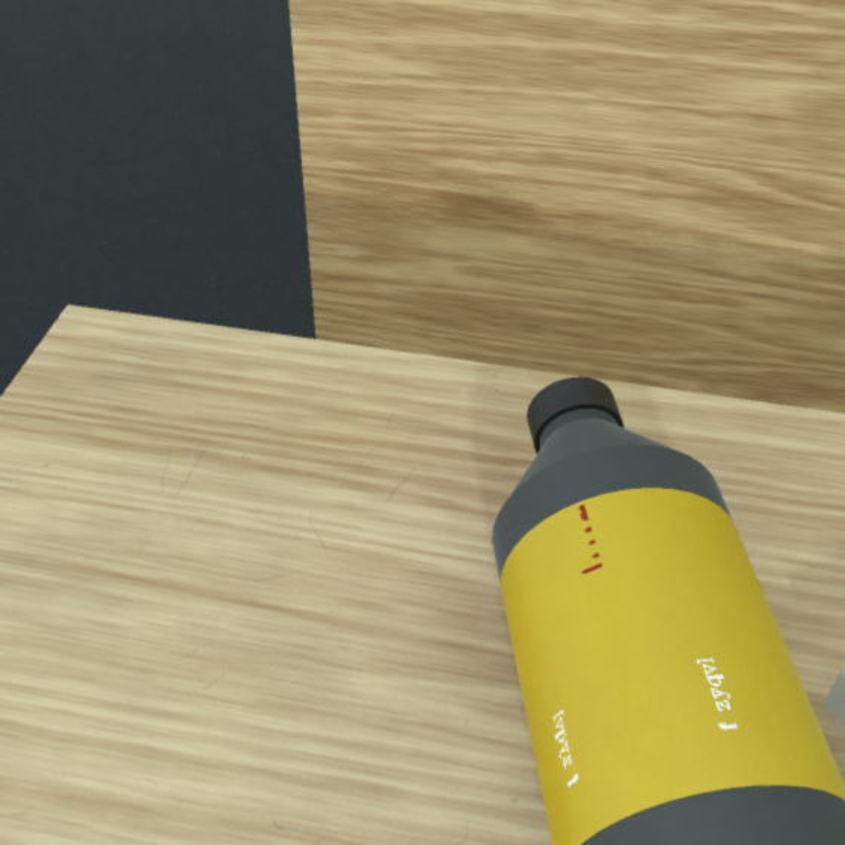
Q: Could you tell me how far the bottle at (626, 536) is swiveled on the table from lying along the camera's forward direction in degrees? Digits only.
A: 7
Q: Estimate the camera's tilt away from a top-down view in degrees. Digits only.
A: 45
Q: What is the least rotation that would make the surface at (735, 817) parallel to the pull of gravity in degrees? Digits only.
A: 84
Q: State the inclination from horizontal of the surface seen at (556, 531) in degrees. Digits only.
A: 40
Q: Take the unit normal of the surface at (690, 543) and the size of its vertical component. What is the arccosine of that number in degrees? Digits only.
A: 15
